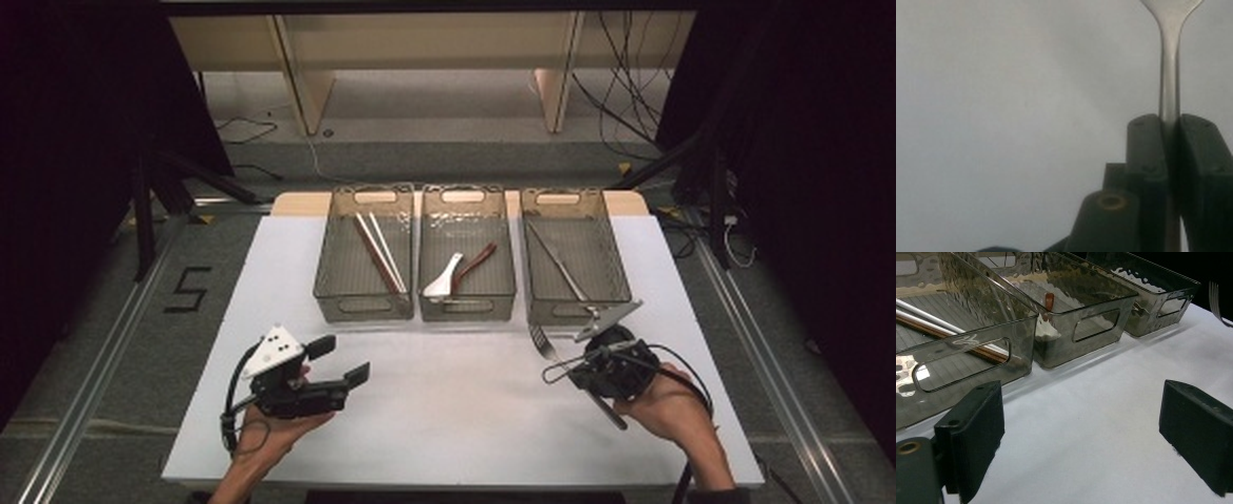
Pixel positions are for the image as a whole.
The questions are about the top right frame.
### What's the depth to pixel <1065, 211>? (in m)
0.174 m

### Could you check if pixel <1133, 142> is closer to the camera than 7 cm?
Nope

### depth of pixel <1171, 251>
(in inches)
3.2 in

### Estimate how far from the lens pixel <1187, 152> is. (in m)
0.081 m

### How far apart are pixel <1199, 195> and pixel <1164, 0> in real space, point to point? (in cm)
5.8 cm

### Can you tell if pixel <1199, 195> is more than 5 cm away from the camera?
Yep

